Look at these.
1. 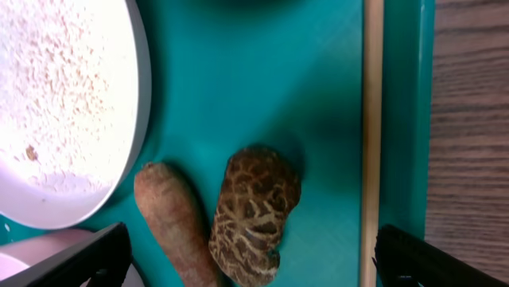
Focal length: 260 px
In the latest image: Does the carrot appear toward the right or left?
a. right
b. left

b

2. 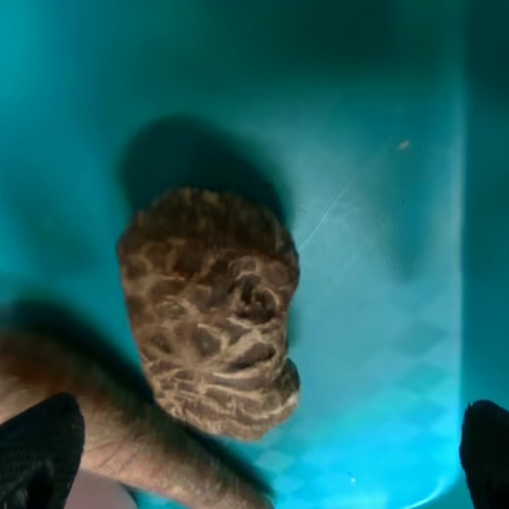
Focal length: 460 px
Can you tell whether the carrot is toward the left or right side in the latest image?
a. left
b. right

a

